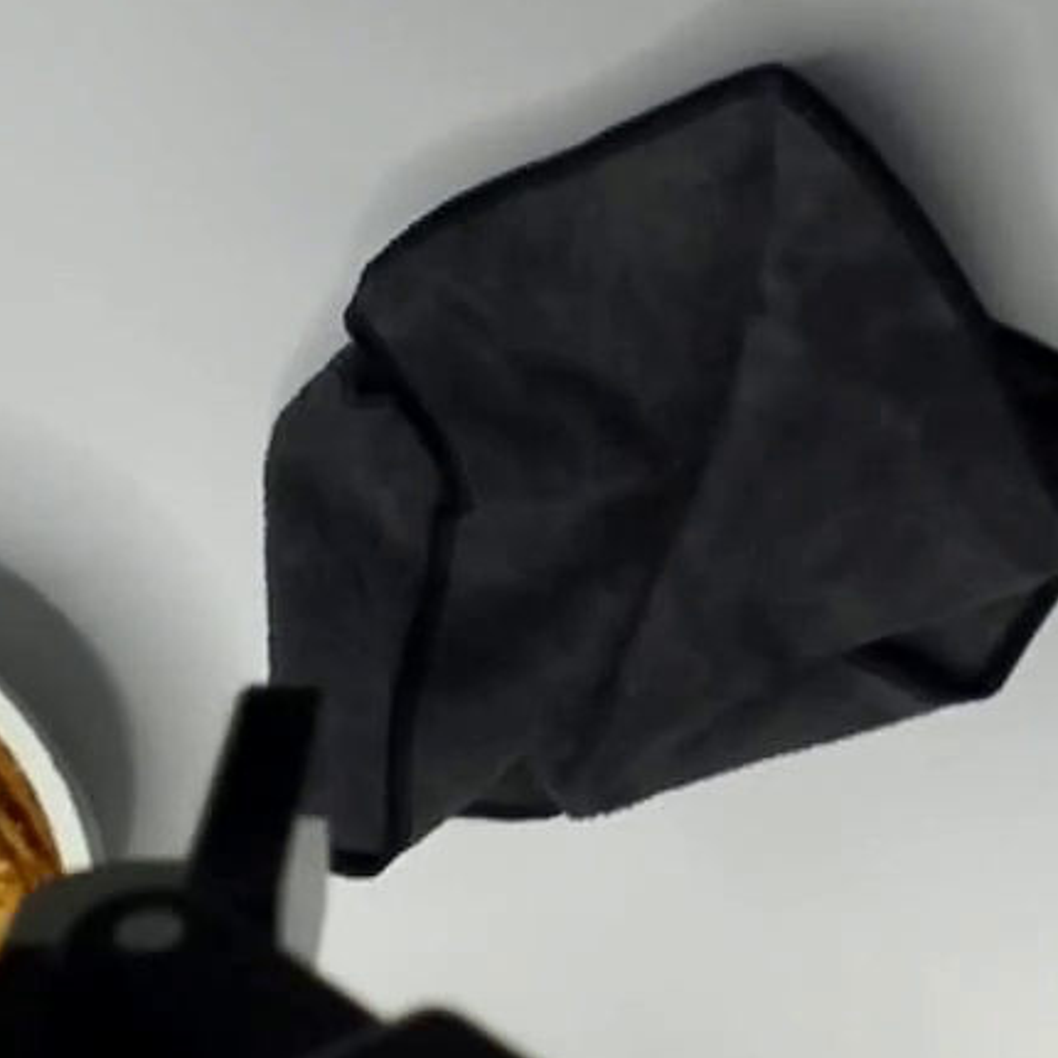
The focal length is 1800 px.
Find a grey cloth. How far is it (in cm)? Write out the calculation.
Position in the image: (695, 498)
Opposite edges: (590, 141), (776, 753)
Size in the image = sqrt((776 - 590)^2 + (753 - 141)^2) = 640 px
Physical size ≈ 14.9 cm
Depth = focal length * physical size / size in the image = 1800 * 14.9 / 640 = 41.9 cm
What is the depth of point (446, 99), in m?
0.445
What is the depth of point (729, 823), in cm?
44.7
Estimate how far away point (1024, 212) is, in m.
0.418
